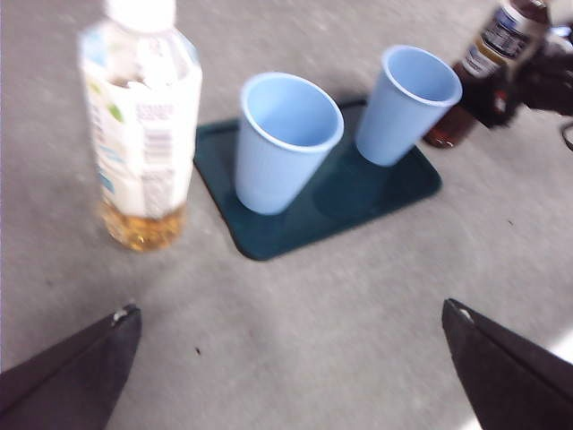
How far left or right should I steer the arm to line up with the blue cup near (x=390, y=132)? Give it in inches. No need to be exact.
Something like 4 inches right.
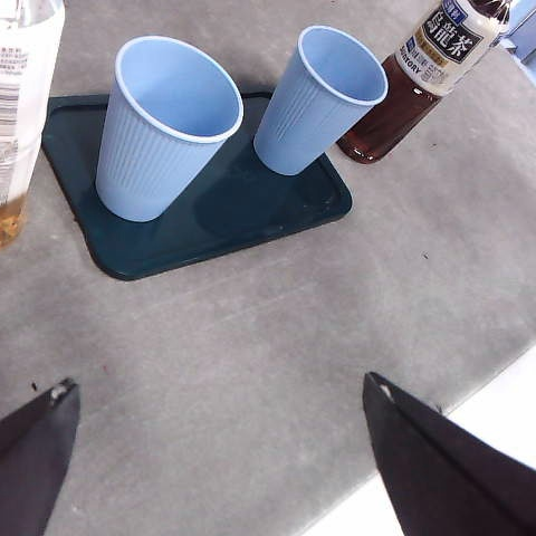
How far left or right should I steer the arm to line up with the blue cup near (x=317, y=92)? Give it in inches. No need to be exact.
Something like 3 inches right.
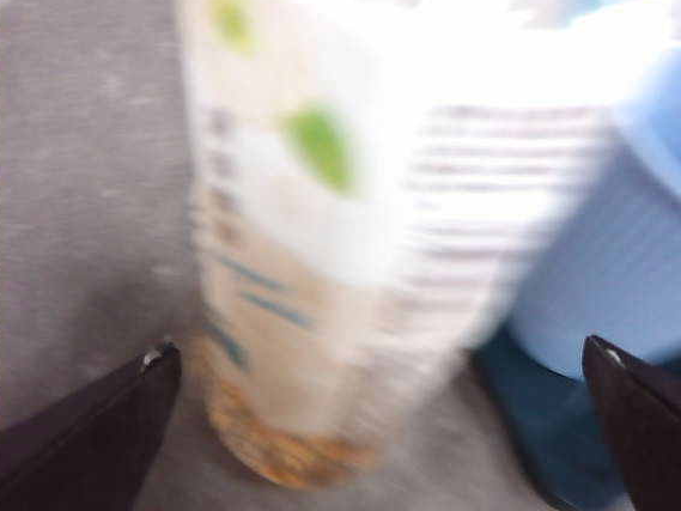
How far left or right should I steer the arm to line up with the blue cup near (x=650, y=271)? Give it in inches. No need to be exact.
Something like 3 inches right.
